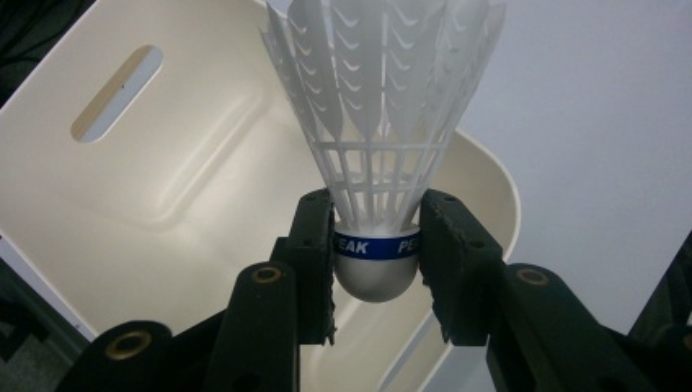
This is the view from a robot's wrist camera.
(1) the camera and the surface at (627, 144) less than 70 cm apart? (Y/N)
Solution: Y.
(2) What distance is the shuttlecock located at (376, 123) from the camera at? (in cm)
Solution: 7.0 cm.
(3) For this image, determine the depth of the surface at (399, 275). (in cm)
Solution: 9.3 cm.
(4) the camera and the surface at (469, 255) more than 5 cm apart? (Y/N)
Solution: Y.
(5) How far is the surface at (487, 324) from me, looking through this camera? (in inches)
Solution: 3.0 in.
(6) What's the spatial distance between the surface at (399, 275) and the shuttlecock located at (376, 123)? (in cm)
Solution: 4.3 cm.
